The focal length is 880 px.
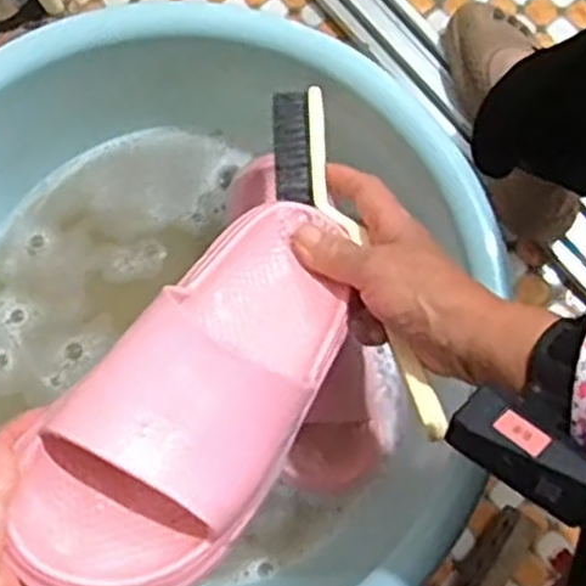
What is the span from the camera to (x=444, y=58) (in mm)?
859

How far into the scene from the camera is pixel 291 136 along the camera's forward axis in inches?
21.65

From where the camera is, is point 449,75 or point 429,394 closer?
point 429,394

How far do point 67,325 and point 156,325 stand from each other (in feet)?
0.997

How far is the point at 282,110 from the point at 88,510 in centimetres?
27.9

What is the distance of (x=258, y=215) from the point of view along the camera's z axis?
1.682ft

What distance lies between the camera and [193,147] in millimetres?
708

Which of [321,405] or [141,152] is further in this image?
[141,152]

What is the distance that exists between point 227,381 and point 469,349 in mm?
128

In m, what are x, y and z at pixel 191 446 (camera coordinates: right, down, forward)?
(-0.045, 0.067, 0.392)

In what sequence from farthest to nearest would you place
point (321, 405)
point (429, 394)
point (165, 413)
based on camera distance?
point (321, 405)
point (429, 394)
point (165, 413)

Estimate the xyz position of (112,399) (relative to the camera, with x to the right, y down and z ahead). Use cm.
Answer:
(-8.0, 4.7, 39.1)

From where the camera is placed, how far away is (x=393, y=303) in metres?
0.467

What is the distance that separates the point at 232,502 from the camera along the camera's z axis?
39.9 cm

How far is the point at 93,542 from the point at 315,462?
27.4 centimetres

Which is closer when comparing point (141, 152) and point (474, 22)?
point (141, 152)

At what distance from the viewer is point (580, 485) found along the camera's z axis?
0.386 metres

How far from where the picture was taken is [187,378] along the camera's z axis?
396mm

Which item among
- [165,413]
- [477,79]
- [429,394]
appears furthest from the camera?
[477,79]

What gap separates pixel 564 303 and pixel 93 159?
455 mm

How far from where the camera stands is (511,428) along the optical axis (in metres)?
0.405

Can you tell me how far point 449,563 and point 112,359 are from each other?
0.508 meters

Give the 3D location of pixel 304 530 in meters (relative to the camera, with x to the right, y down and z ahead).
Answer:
(0.009, 0.174, 0.660)
